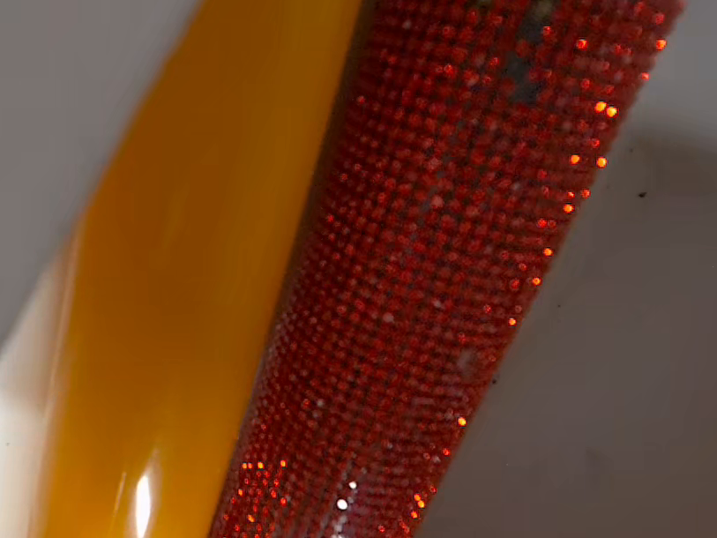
Prompt: What depth does the camera see the spot at pixel (x=406, y=249) at?
Response: 0.091 m

Prompt: Measure how far the spot at pixel (x=541, y=97) and the spot at pixel (x=406, y=249) are from each other.
Response: 0.024 m

Prompt: From the spot at pixel (x=404, y=257), how far is the spot at pixel (x=557, y=57)?
Response: 0.029 m

